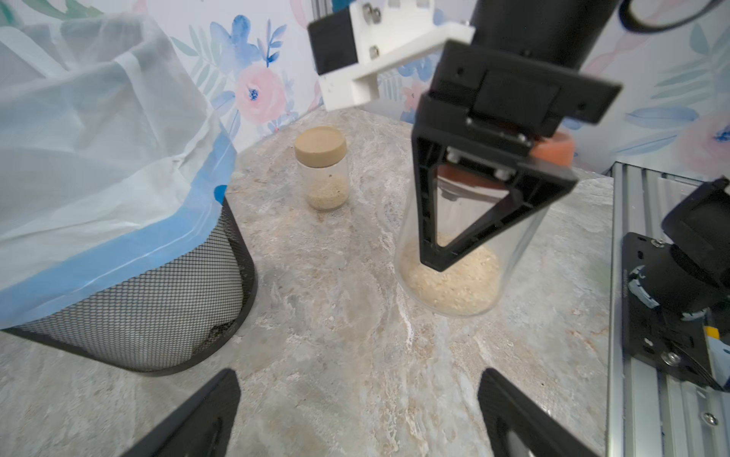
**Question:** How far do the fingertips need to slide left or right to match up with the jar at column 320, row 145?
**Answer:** 5.8 cm to the left to line up with the jar at column 320, row 145.

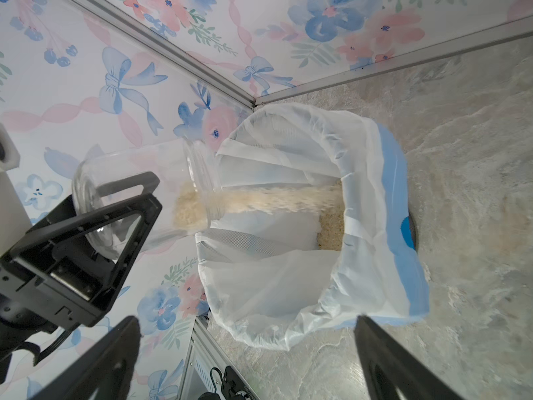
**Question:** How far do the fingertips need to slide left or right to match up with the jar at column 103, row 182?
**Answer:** 11.7 cm to the left to line up with the jar at column 103, row 182.

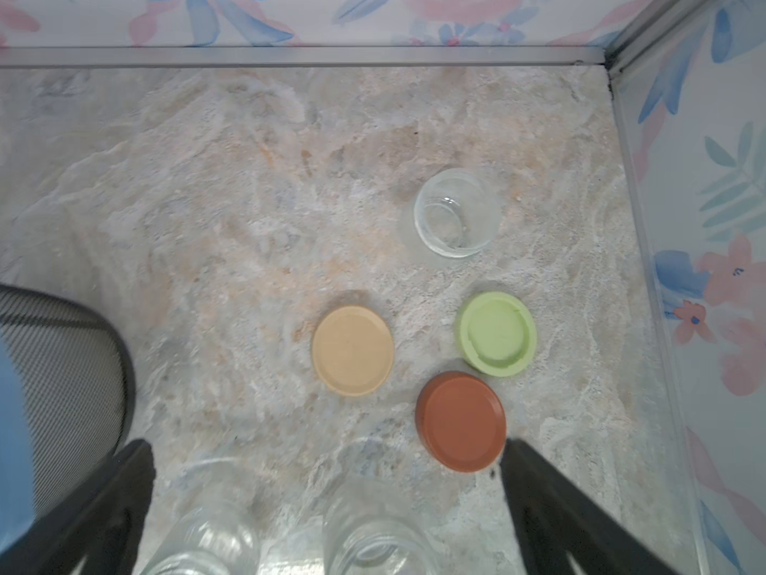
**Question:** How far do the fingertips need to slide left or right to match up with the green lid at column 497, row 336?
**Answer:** 16.8 cm to the right to line up with the green lid at column 497, row 336.

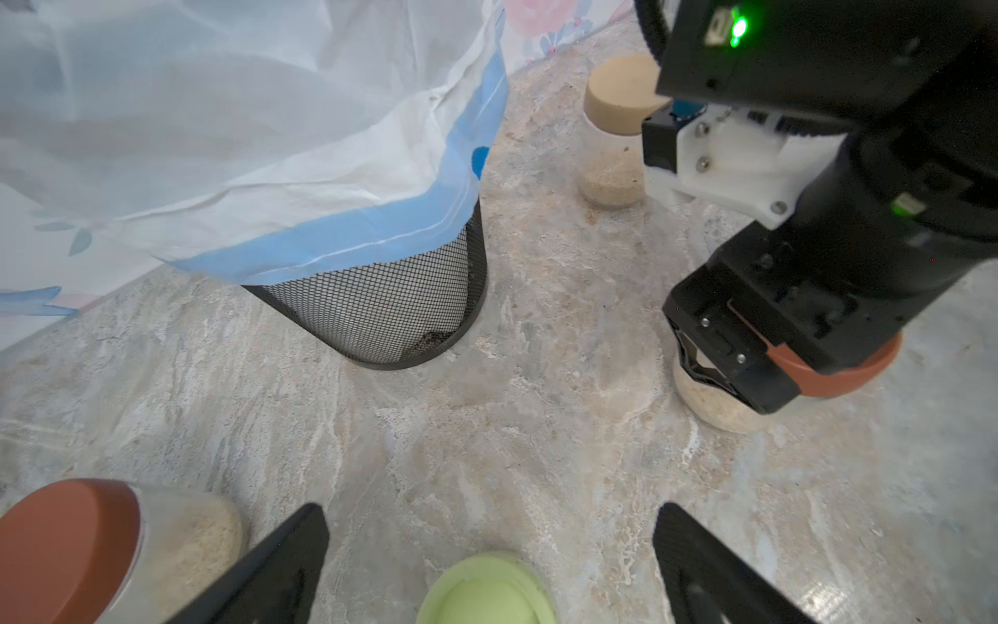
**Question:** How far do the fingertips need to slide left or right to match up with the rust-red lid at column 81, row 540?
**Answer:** 22.6 cm to the left to line up with the rust-red lid at column 81, row 540.

